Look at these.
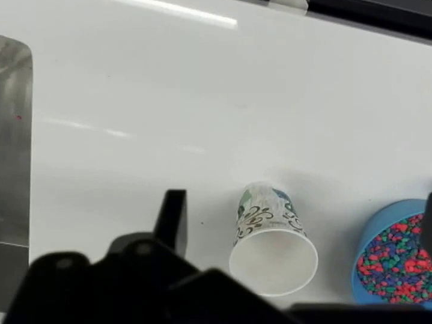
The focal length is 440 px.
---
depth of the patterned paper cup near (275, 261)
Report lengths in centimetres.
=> 47.7 centimeters
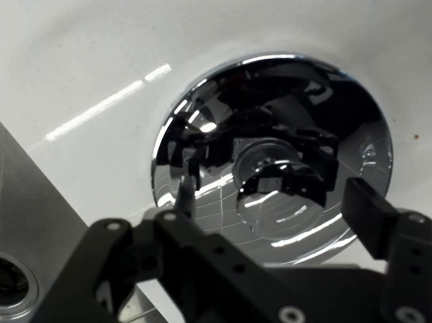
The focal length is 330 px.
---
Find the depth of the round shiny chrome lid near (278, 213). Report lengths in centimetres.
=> 19.3 centimeters
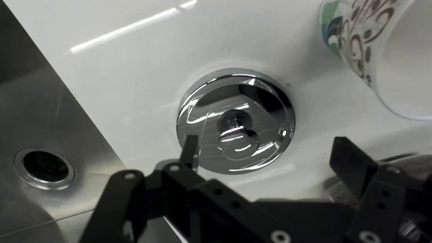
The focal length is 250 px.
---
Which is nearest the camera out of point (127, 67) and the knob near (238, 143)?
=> Point (127, 67)
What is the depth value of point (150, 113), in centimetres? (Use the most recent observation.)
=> 26.7 centimeters
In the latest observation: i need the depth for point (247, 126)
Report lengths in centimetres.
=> 26.8 centimeters
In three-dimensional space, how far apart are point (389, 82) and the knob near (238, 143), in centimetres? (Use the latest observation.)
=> 16.2 centimeters
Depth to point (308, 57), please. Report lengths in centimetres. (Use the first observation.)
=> 45.0 centimeters
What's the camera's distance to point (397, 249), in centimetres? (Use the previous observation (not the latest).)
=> 9.5 centimeters
